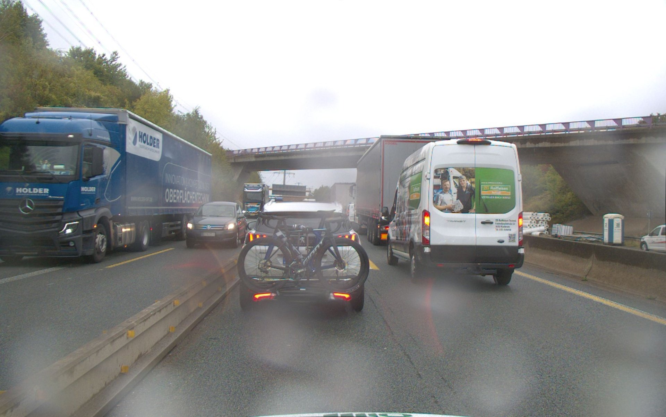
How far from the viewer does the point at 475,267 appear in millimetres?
10333

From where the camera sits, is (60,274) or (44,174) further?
(44,174)

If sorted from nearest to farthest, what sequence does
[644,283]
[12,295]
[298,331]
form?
[298,331] → [12,295] → [644,283]

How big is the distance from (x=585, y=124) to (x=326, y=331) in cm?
5068

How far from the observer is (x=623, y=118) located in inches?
1905

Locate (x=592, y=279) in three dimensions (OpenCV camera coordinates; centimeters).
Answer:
(562, 158, 1241)

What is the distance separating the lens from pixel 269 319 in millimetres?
6781

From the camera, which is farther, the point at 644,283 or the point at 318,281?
the point at 644,283

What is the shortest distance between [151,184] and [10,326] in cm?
1186

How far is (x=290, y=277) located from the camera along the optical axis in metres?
6.89

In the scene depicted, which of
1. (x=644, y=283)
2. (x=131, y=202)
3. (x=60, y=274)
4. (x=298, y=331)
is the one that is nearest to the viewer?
(x=298, y=331)

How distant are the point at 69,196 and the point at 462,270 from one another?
9901 mm

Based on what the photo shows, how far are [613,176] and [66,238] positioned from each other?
2052 inches

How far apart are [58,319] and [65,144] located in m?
8.23

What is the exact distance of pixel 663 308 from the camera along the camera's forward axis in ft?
29.8

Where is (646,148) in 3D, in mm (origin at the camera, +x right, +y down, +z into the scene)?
(26349, -4624, 47964)

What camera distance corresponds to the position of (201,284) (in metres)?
7.33

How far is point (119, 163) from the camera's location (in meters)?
14.7

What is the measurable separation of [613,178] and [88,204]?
51946mm

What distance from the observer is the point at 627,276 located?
11.2m

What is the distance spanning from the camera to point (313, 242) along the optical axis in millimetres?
7161

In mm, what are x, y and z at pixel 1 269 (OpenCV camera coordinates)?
(-7693, 1398, 12791)

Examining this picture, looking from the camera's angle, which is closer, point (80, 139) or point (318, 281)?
point (318, 281)
